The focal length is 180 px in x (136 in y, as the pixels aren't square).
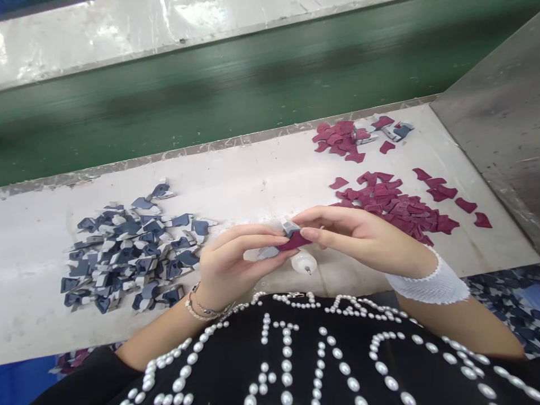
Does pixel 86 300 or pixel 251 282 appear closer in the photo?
pixel 251 282

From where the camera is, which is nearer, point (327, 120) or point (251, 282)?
point (251, 282)

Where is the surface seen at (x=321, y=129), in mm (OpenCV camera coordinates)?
(105, -197, 355)

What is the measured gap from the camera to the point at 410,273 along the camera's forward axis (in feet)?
0.52

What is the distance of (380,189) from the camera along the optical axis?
1.049 ft

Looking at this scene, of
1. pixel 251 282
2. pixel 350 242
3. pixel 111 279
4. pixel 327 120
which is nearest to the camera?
pixel 350 242

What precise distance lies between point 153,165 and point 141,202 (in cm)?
11.0

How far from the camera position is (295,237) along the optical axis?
18.1 centimetres

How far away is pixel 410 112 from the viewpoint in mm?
353

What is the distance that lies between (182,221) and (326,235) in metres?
0.26

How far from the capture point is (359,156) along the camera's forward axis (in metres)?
0.34

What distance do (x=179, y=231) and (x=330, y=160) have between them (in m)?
0.34

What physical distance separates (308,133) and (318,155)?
2.73 inches

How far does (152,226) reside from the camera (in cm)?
31.8

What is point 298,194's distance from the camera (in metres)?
0.34

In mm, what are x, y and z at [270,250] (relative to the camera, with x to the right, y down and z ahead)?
(1, 65, 182)

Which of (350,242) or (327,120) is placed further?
(327,120)

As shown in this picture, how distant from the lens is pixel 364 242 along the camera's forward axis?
0.16 m

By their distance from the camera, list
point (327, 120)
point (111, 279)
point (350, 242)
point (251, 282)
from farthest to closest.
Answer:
point (327, 120) → point (111, 279) → point (251, 282) → point (350, 242)

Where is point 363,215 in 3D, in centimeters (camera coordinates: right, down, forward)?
(9.1, 1.6, 17.4)

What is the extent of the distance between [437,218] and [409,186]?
0.277 feet

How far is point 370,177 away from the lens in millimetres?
326

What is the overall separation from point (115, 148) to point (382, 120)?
22.82 inches
